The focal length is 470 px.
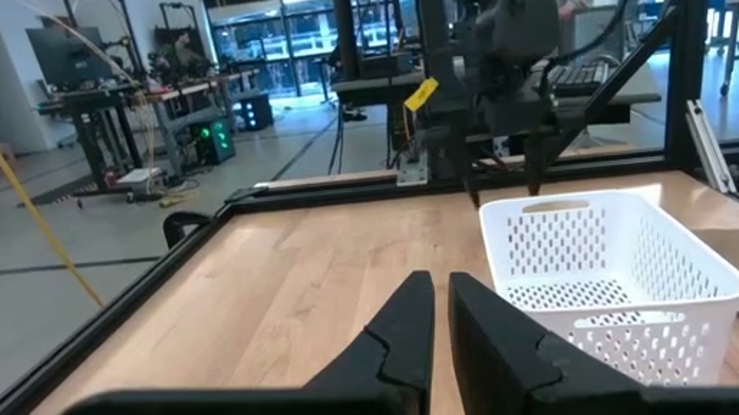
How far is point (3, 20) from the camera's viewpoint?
4.602 m

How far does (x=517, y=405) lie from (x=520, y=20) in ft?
1.337

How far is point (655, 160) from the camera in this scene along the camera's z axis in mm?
708

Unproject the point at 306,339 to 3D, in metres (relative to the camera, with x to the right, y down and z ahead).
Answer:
(-0.058, 0.122, 0.432)

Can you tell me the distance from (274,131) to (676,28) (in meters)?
4.581

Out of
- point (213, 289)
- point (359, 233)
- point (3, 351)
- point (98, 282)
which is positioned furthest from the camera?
point (98, 282)

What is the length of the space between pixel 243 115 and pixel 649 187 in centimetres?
447.3

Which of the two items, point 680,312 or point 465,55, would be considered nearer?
point 680,312

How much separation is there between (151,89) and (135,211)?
1064 millimetres

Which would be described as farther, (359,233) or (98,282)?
(98,282)

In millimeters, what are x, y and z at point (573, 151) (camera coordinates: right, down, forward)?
(368, -101, 816)

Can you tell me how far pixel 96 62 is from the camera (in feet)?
12.756

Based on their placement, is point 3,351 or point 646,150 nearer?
point 646,150

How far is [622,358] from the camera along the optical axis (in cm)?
27.4

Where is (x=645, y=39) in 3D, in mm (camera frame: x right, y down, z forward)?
(405, -247, 656)

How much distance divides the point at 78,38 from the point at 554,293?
14.534 ft

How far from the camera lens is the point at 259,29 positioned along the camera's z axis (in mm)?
4690

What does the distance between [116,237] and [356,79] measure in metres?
2.569

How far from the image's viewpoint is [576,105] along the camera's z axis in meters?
0.973

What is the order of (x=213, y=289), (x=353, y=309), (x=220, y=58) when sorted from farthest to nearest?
(x=220, y=58) → (x=213, y=289) → (x=353, y=309)

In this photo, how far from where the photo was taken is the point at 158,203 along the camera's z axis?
375.2 centimetres

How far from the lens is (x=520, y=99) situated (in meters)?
0.440

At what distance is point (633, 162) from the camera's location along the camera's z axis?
0.713 meters
